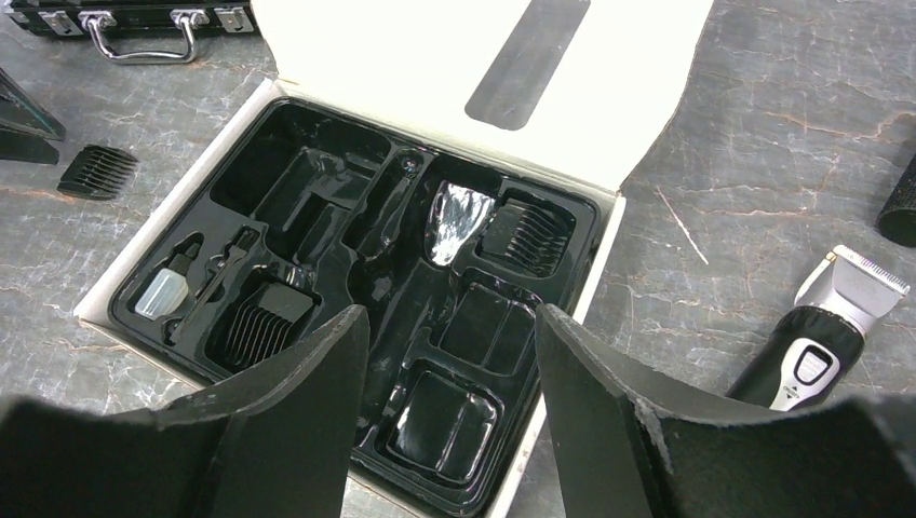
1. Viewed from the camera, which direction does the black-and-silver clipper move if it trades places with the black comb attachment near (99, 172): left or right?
left
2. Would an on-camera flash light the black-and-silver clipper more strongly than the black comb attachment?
yes
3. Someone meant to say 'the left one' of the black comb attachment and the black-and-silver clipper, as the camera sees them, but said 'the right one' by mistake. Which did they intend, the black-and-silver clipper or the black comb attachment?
the black comb attachment
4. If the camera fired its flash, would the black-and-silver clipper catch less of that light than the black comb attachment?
no
